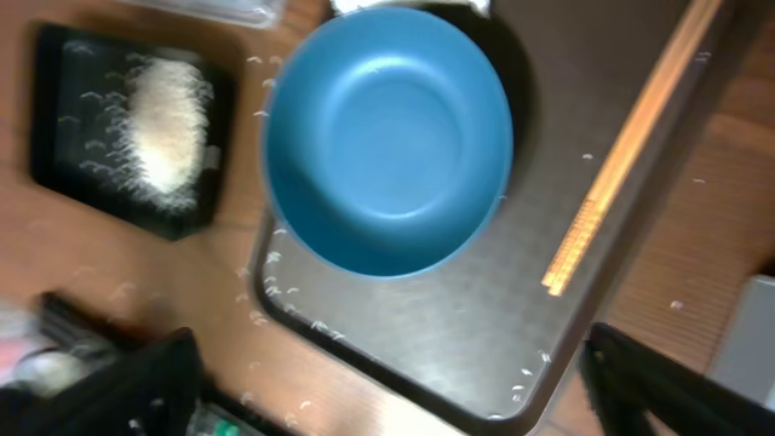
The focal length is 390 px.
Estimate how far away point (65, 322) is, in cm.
49.5
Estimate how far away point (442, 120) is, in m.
0.315
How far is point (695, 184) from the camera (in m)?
0.268
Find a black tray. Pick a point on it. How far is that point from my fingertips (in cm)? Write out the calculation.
Where the fingertips would meet: pixel (383, 360), depth ≈ 9.5 cm
Black tray: pixel (81, 62), depth ≈ 45.5 cm
Forward = object depth - fingertip depth = 45.5 - 9.5 = 36.0 cm
Right of the fingertips ≈ -35.3 cm
Down from the fingertips ≈ -21.5 cm
Distance = √(forward² + right² + down²) = √(36.0² + (-35.3)² + (-21.5)²) = 54.8 cm
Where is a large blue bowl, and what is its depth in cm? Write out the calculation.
Pixel: (389, 143)
Edges: (264, 142), (511, 142)
Span in pixels = 511 - 264 = 247 px
Physical span ≈ 19.6 cm
Distance from the camera = focal length · physical span / span in pixels = 390 · 19.6 / 247 = 30.9 cm
